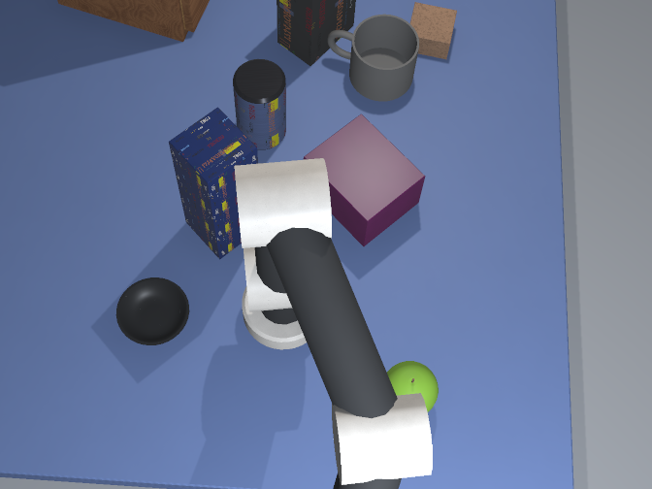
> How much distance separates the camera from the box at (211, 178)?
3.6 feet
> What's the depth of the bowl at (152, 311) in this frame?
4.1 feet
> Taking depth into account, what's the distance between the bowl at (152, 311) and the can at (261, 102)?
1.0 feet
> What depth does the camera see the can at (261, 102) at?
4.1 feet
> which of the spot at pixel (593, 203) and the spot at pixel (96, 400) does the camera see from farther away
The spot at pixel (593, 203)
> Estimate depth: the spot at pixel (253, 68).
4.1 feet
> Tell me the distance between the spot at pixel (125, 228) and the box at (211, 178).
0.8 feet
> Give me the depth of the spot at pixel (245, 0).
4.8 feet
